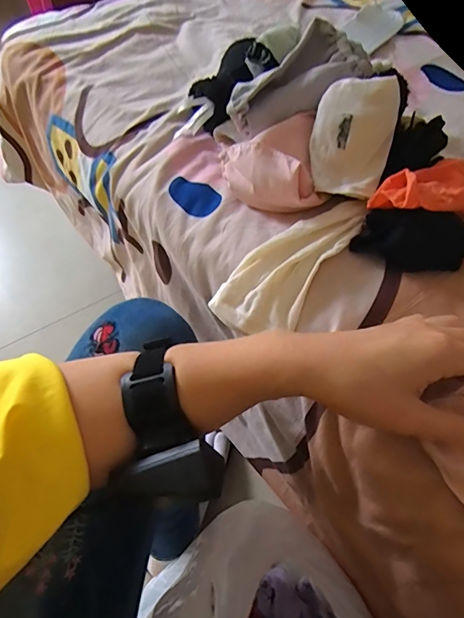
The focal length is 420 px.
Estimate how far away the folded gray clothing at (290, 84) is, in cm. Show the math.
Edges: (233, 122), (360, 44)
True size ≈ 14.1 cm
Size in the image = √((360 - 233)² + (122 - 44)²) = 149 px
Depth = focal length · true size / size in the image = 420 · 14.1 / 149 = 39.7 cm
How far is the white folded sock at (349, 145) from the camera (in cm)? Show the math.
Edges: (375, 76), (345, 196)
True size ≈ 10.9 cm
Size in the image = √((375 - 345)² + (196 - 76)²) = 124 px
Depth = focal length · true size / size in the image = 420 · 10.9 / 124 = 36.9 cm
